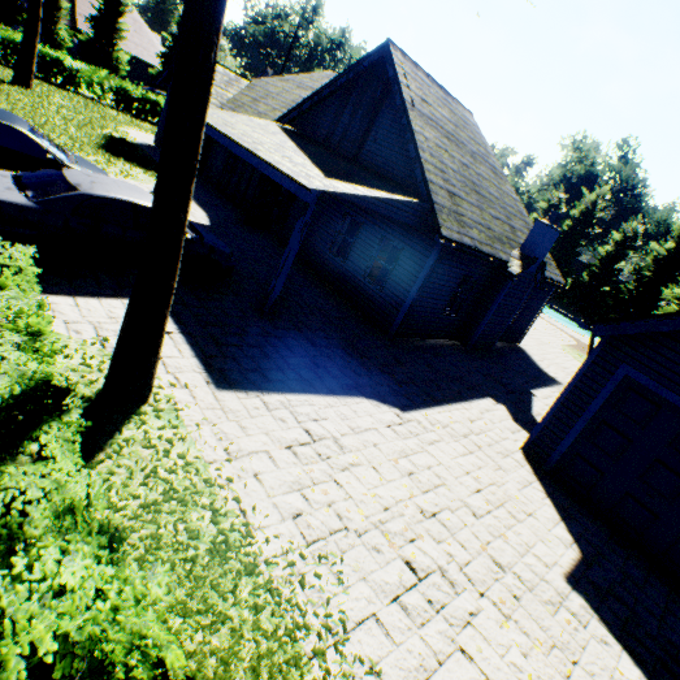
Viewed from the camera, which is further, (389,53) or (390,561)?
(389,53)

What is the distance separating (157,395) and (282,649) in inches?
147

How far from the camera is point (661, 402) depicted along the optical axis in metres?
8.08

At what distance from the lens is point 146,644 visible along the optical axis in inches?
97.5

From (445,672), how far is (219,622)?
2.48 m

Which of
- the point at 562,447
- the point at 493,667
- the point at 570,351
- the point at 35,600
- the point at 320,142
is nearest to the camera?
the point at 35,600

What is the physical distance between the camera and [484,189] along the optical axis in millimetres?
14652

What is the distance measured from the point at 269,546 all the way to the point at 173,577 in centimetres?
110

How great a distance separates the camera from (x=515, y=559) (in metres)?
6.58

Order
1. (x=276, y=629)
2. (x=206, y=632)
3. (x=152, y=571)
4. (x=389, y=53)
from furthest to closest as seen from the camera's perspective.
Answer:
(x=389, y=53) > (x=276, y=629) > (x=206, y=632) > (x=152, y=571)

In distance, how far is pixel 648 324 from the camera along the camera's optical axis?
7756 millimetres

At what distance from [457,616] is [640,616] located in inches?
148

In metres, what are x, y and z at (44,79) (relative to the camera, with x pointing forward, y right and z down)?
(25.86, -18.37, -16.30)

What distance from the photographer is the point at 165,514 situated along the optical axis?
480 centimetres

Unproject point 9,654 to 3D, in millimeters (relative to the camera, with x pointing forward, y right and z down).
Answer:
(2137, -1558, 1481)

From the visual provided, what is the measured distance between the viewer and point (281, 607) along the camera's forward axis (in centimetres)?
446

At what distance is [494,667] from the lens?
4.88m

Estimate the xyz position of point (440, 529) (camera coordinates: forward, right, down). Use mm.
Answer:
(6432, 1534, 2856)

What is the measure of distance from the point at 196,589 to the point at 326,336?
7159 millimetres

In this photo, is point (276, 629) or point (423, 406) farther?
point (423, 406)

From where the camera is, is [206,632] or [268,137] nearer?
[206,632]

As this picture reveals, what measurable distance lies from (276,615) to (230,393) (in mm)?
3534

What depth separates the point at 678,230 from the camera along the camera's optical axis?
136 ft
